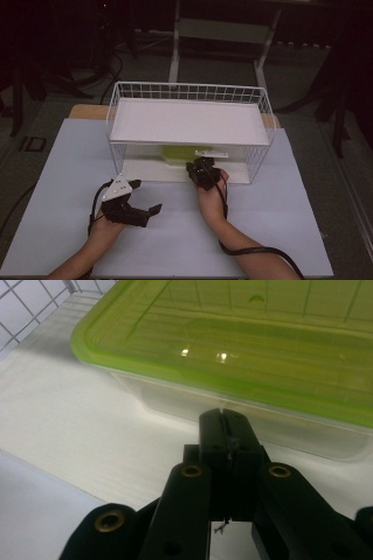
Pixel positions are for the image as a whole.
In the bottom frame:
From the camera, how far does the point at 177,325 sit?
18.6 centimetres

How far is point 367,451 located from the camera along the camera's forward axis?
106 mm

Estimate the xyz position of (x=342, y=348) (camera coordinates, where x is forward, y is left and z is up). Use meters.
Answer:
(0.146, -0.092, 0.042)

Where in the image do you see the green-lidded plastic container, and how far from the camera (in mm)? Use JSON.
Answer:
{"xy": [274, 345], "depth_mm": 159}

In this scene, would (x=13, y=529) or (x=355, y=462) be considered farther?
(x=13, y=529)

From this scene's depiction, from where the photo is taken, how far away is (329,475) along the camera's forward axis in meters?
0.110

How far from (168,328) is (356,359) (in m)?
0.122

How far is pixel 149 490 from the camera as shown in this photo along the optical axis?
0.124 m

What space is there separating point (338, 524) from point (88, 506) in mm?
127

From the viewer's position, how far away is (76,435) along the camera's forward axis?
0.495ft

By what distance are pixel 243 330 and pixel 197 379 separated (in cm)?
9.7

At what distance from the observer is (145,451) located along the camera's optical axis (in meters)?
0.136

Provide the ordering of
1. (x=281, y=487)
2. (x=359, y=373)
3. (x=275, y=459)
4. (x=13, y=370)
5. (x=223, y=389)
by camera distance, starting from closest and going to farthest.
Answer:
1. (x=281, y=487)
2. (x=223, y=389)
3. (x=275, y=459)
4. (x=359, y=373)
5. (x=13, y=370)

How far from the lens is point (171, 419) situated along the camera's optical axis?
0.143 m

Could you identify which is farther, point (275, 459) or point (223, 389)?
point (275, 459)

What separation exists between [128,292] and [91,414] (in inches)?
2.91

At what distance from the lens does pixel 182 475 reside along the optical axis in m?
0.068

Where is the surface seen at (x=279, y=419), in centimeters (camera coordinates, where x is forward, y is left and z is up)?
(9.1, -3.4, 0.0)
